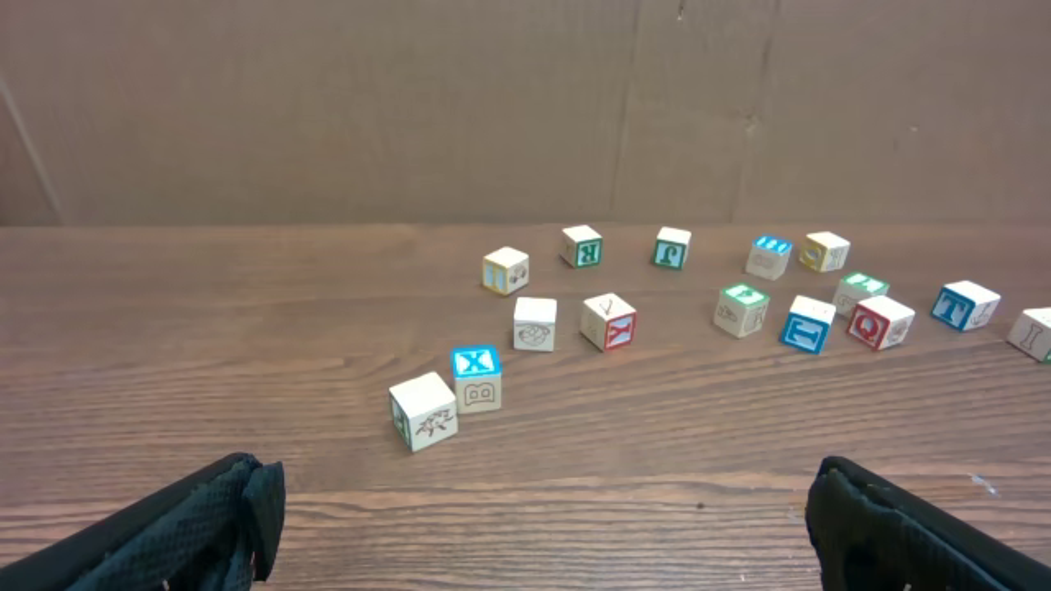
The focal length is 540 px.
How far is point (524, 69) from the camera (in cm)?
54.4
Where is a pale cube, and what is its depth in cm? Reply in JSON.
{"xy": [608, 317], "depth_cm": 39.7}
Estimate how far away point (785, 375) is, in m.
0.391
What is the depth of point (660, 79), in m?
0.554
